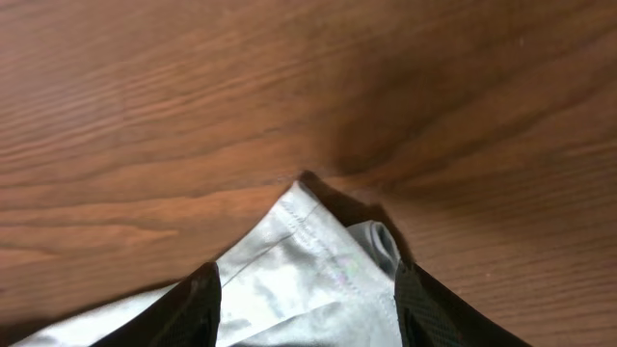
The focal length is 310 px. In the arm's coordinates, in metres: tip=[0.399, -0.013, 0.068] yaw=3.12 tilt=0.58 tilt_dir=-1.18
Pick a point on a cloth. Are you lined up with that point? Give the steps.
Cloth: at (307, 271)
Going straight down, the gripper lands at: (339, 254)
Error right in the picture: about -0.018 m
Error up in the picture: about -0.009 m
Picture right, in the arm's axes = (cos(yaw), sin(yaw)) = (cos(3.12), sin(3.12)) = (-1.000, 0.022)
Picture up, in the arm's axes = (-sin(yaw), cos(yaw)) = (-0.022, -1.000)
Move = error right * picture right + error up * picture up = -0.018 * (-1.000, 0.022) + (-0.009) * (-0.022, -1.000) = (0.018, 0.009) m
Target = tip + move = (0.399, -0.013) + (0.018, 0.009) = (0.417, -0.004) m
Distance to move = sqrt(0.018^2 + 0.009^2) = 0.02012 m
Lined up (within 0.02 m)? 0.02012 >= 0.02, so no
